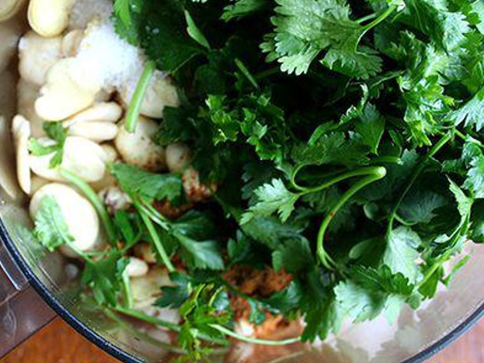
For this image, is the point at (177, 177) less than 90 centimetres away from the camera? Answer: Yes
